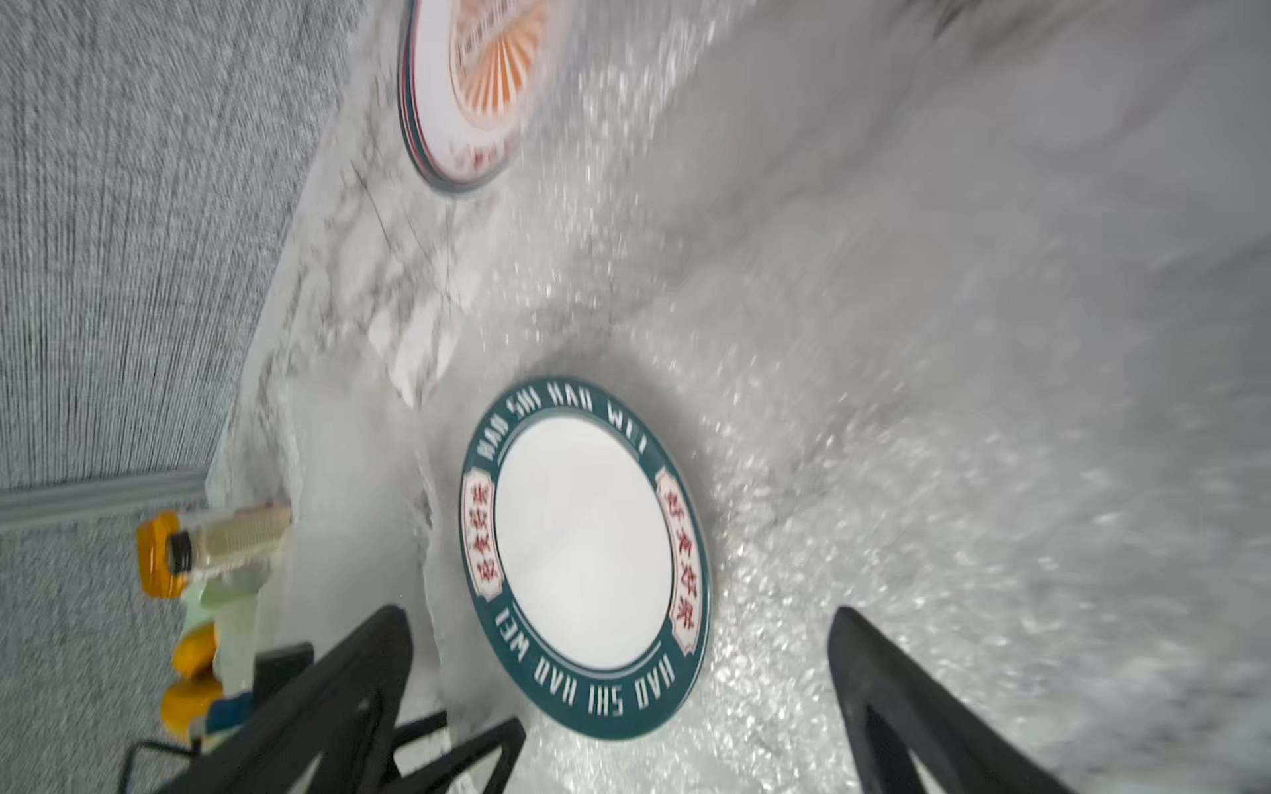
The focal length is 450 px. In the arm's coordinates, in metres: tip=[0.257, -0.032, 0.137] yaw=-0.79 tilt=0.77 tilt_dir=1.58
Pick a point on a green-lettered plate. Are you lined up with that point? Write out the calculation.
Green-lettered plate: pixel (586, 549)
Going straight down, the gripper lands at: (780, 525)
Offset right in the image ≈ -0.111 m
Offset up in the image ≈ -0.030 m
Image right, in the arm's axes = (cos(yaw), sin(yaw)) = (cos(-0.79), sin(-0.79)) = (0.704, -0.710)
Image up, in the arm's axes = (-sin(yaw), cos(yaw)) = (0.710, 0.704)
Move = offset right × image right + offset up × image up = -0.111 × (0.704, -0.710) + (-0.030) × (0.710, 0.704) = (-0.099, 0.058) m
New position = tip + move = (0.257, -0.032) + (-0.099, 0.058) = (0.158, 0.026) m
Length of the move = √((-0.099)² + 0.058²) = 0.115 m
Lined up (within 0.02 m)? 0.115 ≥ 0.02, so no
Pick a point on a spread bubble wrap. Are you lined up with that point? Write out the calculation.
Spread bubble wrap: pixel (824, 522)
Going straight down, the gripper lands at: (780, 525)
Offset right in the image ≈ 0.018 m
Offset up in the image ≈ 0.004 m
Image right, in the arm's axes = (cos(yaw), sin(yaw)) = (cos(-0.79), sin(-0.79)) = (0.704, -0.710)
Image up, in the arm's axes = (-sin(yaw), cos(yaw)) = (0.710, 0.704)
Move = offset right × image right + offset up × image up = 0.018 × (0.704, -0.710) + 0.004 × (0.710, 0.704) = (0.016, -0.010) m
New position = tip + move = (0.257, -0.032) + (0.016, -0.010) = (0.273, -0.042) m
Length of the move = √(0.016² + (-0.010)²) = 0.019 m
Lined up (within 0.02 m)? 0.019 < 0.02, so yes
